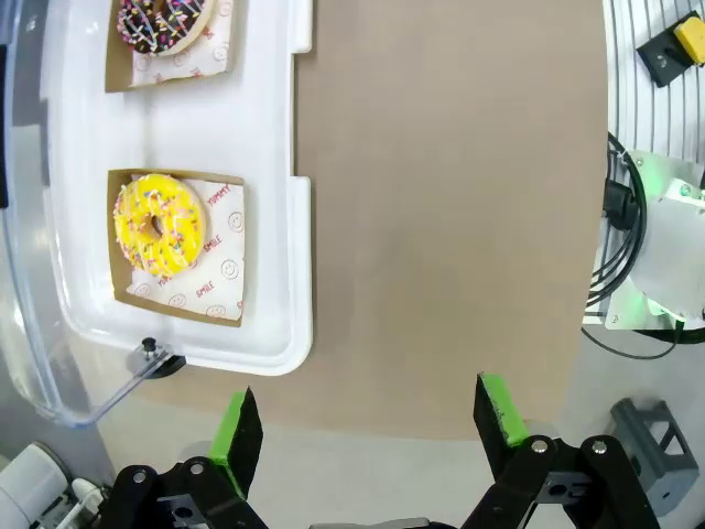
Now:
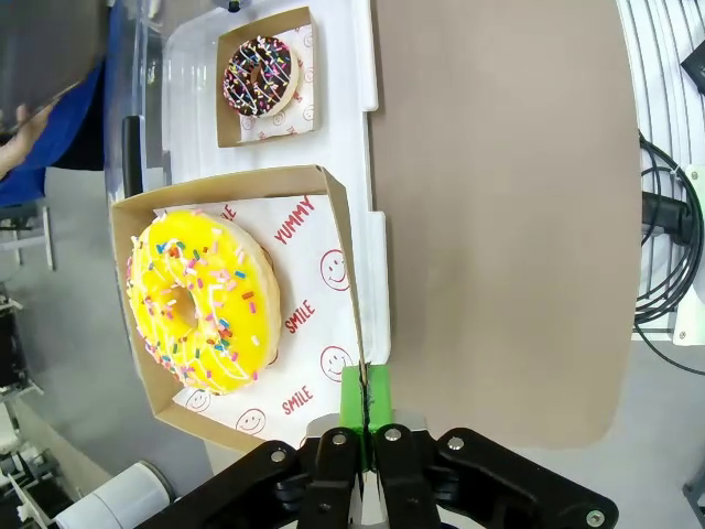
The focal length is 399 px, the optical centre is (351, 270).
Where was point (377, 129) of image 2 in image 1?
[304, 73]
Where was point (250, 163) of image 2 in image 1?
[142, 113]
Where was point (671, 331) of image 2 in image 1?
[603, 314]
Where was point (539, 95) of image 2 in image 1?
[504, 57]
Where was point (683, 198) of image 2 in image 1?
[625, 183]
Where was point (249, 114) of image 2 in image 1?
[146, 51]
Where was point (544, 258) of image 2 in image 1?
[494, 240]
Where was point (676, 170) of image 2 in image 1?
[624, 154]
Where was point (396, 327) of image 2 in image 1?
[315, 315]
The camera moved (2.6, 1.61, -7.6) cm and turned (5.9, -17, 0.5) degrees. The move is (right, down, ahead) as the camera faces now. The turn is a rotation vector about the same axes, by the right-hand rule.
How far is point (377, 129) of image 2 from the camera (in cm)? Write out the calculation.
Same point in image 1: (304, 73)
Lens distortion: too large to triangulate
Depth by eye ≈ 39.1 cm
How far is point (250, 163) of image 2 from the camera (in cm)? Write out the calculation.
Same point in image 1: (142, 113)
Lens distortion: too large to triangulate
Depth by eye ≈ 45.5 cm
